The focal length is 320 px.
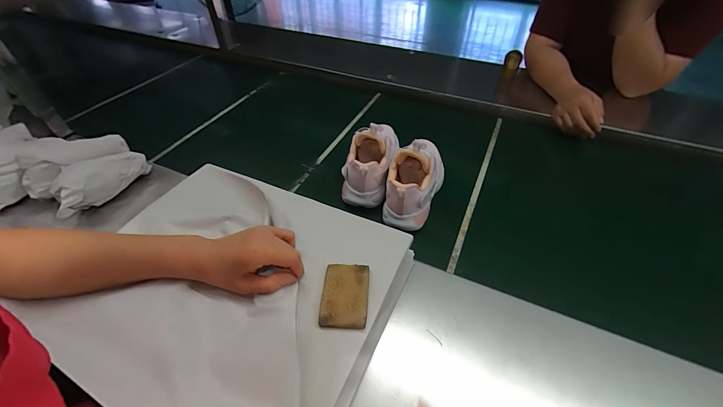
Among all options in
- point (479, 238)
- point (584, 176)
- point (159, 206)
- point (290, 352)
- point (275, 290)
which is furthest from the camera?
point (479, 238)

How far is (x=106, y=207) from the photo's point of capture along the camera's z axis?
0.546 metres

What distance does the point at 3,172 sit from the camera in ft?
1.679

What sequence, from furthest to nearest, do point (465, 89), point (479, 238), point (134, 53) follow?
point (134, 53)
point (465, 89)
point (479, 238)

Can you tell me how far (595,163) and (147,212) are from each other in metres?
0.883

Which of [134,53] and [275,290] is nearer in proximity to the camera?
[275,290]

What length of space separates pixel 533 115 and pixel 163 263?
762 millimetres

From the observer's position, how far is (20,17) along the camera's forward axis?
49.80 inches

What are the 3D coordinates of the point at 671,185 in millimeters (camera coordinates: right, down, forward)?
(642, -38, 664)

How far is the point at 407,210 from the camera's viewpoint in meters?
0.499

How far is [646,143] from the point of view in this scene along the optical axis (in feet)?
2.175

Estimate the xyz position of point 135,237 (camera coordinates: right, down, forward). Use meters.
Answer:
(-0.255, 0.039, 0.363)

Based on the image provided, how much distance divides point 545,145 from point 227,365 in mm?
790

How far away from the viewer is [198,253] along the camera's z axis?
13.78 inches

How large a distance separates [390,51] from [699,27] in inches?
28.17

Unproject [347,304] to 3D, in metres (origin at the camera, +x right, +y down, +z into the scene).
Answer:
(-0.015, 0.108, 0.344)

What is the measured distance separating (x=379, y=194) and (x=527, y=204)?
51.8cm

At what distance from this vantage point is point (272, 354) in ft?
0.998

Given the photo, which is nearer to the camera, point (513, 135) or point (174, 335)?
point (174, 335)

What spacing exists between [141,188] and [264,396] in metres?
0.471

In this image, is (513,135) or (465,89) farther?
(465,89)

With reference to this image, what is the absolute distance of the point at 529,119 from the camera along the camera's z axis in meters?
0.741

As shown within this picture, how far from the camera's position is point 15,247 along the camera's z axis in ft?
1.090
